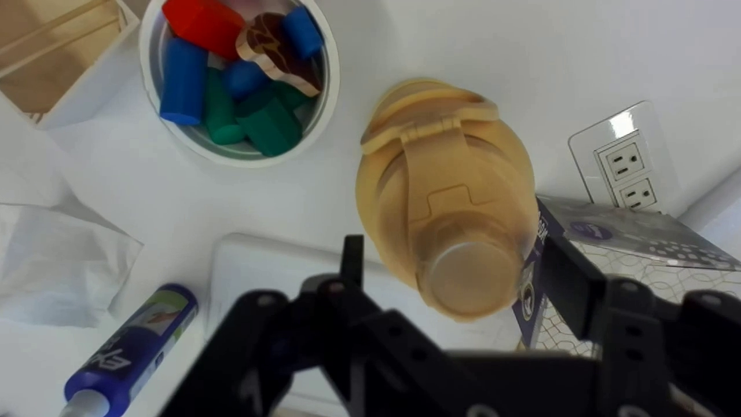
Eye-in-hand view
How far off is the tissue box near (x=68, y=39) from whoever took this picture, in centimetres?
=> approx. 35.0 centimetres
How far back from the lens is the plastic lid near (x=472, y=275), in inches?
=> approx. 5.6 inches
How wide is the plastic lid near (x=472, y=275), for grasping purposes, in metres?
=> approx. 0.032 metres
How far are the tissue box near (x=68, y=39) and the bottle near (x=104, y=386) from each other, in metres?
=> approx. 0.280 metres
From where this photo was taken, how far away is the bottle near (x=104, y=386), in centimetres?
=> approx. 32.6 centimetres
